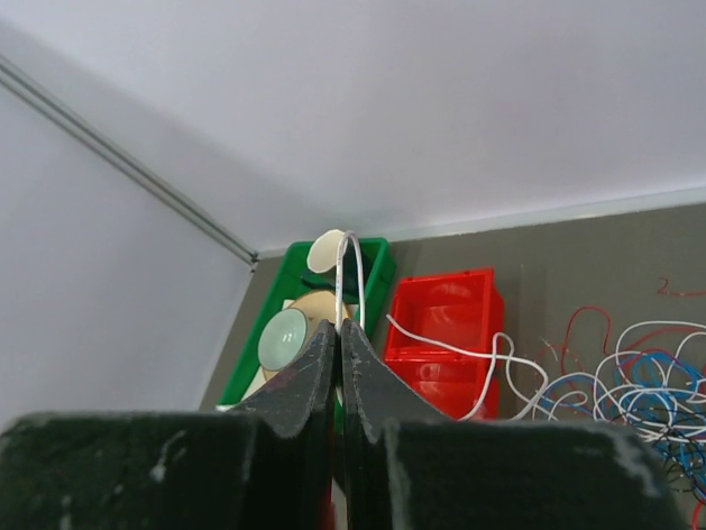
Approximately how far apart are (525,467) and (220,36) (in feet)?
2.161

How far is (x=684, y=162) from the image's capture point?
21.69 inches

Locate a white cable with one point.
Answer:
[442,343]

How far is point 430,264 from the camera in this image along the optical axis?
749 millimetres

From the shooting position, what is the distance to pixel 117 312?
0.855 m

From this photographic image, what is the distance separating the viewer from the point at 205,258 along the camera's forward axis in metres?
1.021

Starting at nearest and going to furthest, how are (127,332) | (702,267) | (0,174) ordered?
(702,267) < (0,174) < (127,332)

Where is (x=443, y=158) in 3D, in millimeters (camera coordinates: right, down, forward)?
(137, -159, 661)

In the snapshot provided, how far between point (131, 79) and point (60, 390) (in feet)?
1.797

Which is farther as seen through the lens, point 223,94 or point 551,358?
point 223,94

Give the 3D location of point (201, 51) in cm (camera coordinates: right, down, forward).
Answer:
(-21.0, -29.7, 60.6)

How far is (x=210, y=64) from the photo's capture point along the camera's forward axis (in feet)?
2.045

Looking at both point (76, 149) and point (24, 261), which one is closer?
point (24, 261)

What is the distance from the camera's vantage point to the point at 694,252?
52.8 cm

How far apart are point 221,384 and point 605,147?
30.90 inches

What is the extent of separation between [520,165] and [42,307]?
32.23 inches

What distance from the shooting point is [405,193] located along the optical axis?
0.757 metres

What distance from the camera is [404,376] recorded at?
63.0 centimetres
